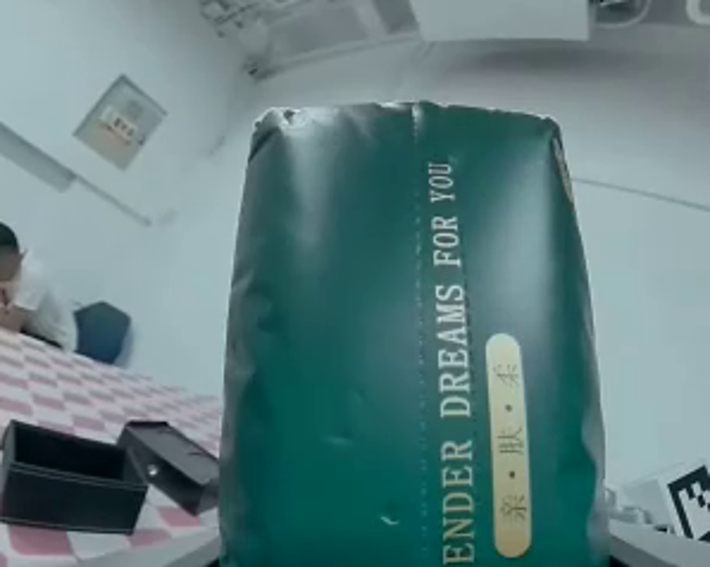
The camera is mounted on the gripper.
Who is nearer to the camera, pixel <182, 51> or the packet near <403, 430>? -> the packet near <403, 430>
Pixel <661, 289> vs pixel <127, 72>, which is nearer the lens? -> pixel <661, 289>
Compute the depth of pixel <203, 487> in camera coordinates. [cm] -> 60 cm
